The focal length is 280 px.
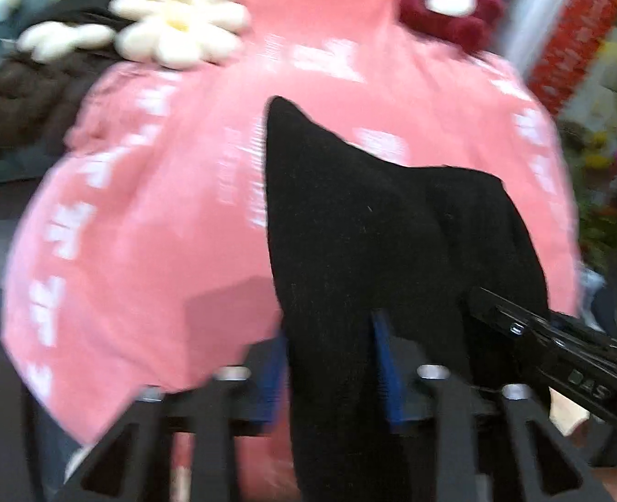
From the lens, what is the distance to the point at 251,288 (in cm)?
33.0

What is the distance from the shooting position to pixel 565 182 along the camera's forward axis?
0.586 m

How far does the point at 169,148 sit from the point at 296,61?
0.561 metres

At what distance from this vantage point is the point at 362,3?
0.783 m

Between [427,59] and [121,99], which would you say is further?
[427,59]

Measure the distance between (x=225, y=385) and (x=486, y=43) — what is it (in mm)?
1192

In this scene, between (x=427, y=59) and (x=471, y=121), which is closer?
(x=471, y=121)

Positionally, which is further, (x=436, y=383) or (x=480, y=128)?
(x=480, y=128)

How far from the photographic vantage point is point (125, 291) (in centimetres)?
31.7

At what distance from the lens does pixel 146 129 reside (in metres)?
0.511

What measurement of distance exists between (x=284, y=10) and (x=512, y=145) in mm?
918

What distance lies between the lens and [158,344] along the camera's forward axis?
0.940ft

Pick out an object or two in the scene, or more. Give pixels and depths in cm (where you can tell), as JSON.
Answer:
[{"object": "white daisy cushion", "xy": [179, 18]}, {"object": "pink blanket", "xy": [156, 225], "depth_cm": 36.9}, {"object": "small black knit garment", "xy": [353, 225]}]

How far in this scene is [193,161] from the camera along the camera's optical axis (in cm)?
43.9

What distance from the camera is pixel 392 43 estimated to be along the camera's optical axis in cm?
82.7

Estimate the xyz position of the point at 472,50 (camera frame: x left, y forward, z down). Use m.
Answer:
(-0.572, 0.704, -0.722)

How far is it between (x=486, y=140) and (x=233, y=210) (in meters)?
0.673

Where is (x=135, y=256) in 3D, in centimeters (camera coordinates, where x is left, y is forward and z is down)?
(24.2, 34.5, 0.8)
